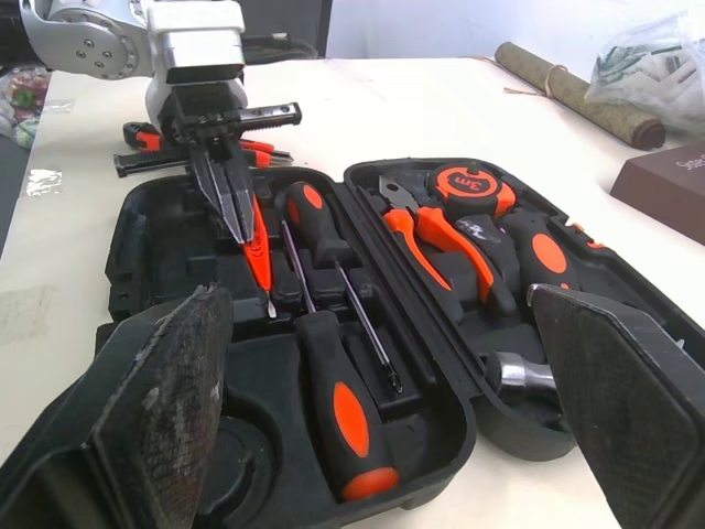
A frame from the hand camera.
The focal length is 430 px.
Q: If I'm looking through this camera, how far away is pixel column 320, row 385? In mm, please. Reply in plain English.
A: The range from the camera to pixel column 320, row 385 is 185 millimeters.
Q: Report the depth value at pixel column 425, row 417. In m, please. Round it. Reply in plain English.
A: Looking through the camera, pixel column 425, row 417 is about 0.19 meters away.
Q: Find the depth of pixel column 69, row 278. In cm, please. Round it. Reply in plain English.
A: The depth of pixel column 69, row 278 is 26 centimeters.
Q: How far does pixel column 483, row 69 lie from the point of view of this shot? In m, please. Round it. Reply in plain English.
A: From where the picture was taken, pixel column 483, row 69 is about 0.74 meters away.
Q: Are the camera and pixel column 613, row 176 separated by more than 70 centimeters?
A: Nope.
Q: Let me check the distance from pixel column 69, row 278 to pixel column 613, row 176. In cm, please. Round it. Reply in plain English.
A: Taking depth into account, pixel column 69, row 278 and pixel column 613, row 176 are 49 centimeters apart.
